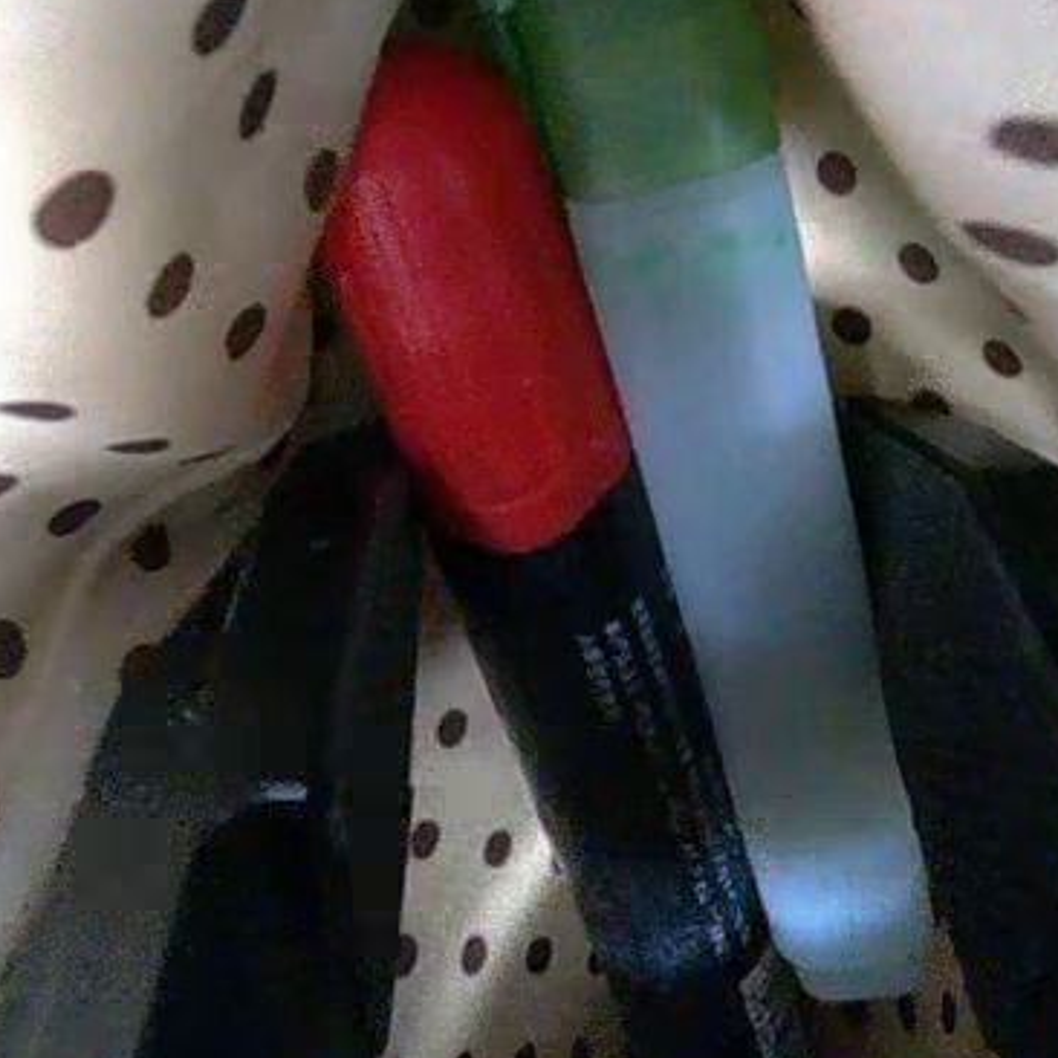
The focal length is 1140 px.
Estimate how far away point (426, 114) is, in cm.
7.7
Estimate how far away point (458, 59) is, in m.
0.079
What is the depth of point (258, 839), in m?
0.061
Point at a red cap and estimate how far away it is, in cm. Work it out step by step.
Location: (443, 255)
Edge pixels: (352, 336), (573, 257)
Span in the image = √((573 - 352)² + (336 - 257)²) = 235 px
True span ≈ 1.7 cm
Distance from the camera = focal length · true span / span in the image = 1140 · 1.7 / 235 = 8.2 cm
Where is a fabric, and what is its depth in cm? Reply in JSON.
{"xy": [1, 4], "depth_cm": 5.2}
